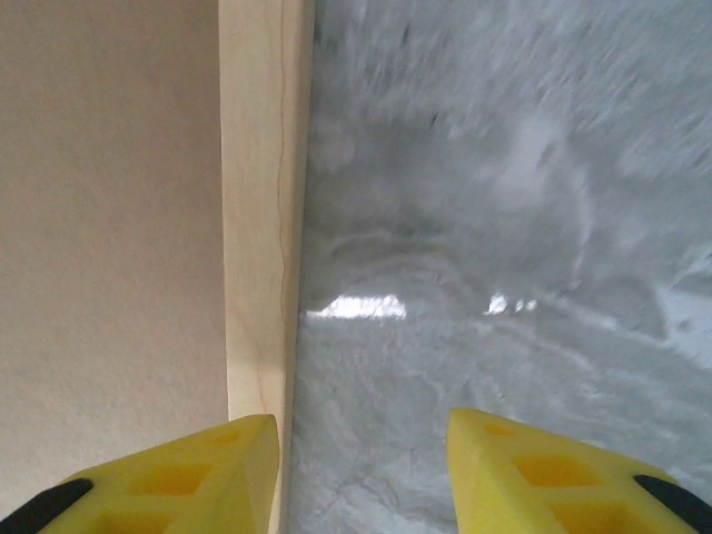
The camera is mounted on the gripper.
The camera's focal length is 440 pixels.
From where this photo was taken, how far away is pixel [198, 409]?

~134 mm

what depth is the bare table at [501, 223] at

~104 mm

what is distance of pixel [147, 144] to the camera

~102 mm

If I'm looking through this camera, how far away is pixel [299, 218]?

~105 mm

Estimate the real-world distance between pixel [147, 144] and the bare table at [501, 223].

~86 mm

